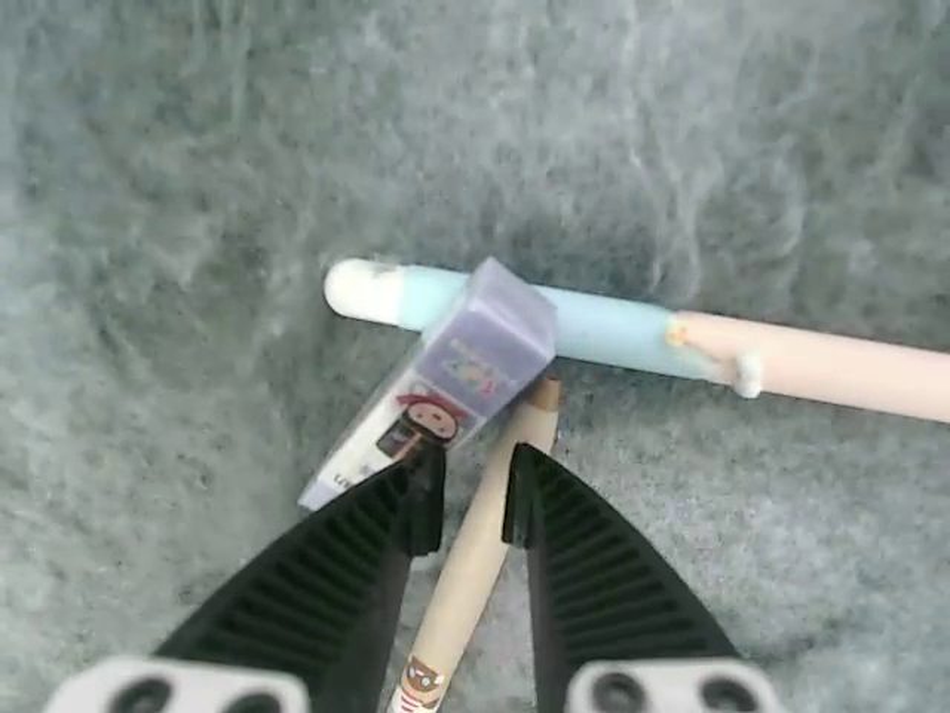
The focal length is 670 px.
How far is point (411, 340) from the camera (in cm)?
13.9
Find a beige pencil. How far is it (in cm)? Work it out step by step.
Position in the image: (483, 551)
Edge pixels: (454, 538), (503, 559)
Apparent size = sqrt((503 - 454)**2 + (559 - 538)**2) = 53 px
Actual size ~ 1.2 cm
Depth = focal length * actual size / apparent size = 670 * 1.2 / 53 = 15.2 cm
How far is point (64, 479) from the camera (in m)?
0.153
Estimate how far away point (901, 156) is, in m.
0.120
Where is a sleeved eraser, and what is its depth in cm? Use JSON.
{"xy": [447, 373], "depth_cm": 12.5}
